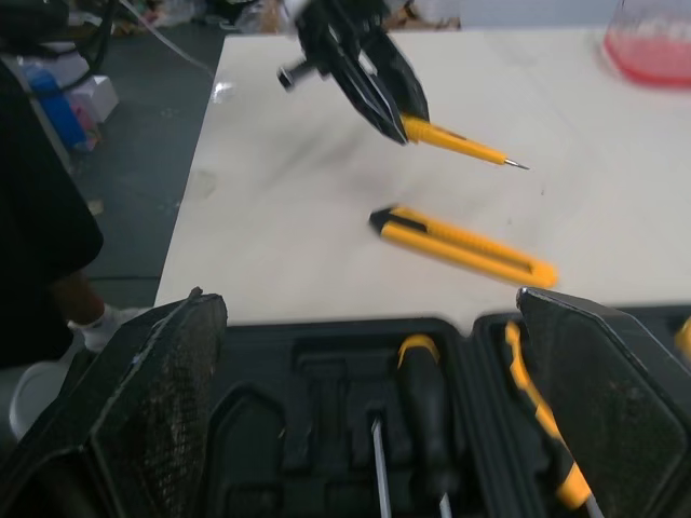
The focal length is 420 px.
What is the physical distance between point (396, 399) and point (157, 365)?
183 millimetres

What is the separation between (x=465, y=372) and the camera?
0.230m

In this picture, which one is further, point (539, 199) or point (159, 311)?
point (539, 199)

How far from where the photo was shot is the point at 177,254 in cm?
32.4

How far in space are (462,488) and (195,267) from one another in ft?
0.747

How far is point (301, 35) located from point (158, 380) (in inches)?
11.27

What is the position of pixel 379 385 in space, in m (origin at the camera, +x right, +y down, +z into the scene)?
(0.018, 0.069, 0.235)

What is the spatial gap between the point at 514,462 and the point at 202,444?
17.3 cm

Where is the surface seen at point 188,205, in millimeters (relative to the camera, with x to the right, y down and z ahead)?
(-134, -48, 361)

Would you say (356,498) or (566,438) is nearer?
(566,438)

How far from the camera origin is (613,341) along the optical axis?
0.067 m

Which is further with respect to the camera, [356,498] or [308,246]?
[308,246]

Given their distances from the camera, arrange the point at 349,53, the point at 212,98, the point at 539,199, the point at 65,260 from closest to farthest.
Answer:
the point at 349,53
the point at 539,199
the point at 212,98
the point at 65,260

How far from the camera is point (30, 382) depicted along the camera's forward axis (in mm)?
358

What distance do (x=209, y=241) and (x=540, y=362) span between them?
287 mm

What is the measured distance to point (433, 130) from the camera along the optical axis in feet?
1.006

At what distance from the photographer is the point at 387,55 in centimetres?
29.1

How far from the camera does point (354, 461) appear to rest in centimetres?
21.1

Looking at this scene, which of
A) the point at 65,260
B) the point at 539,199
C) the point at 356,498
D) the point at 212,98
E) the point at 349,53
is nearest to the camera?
the point at 356,498

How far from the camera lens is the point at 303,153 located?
16.19 inches

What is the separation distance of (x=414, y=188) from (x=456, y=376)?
19.2 cm

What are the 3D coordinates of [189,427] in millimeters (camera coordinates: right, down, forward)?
(-27, 28, 72)

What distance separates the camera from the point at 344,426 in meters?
0.223
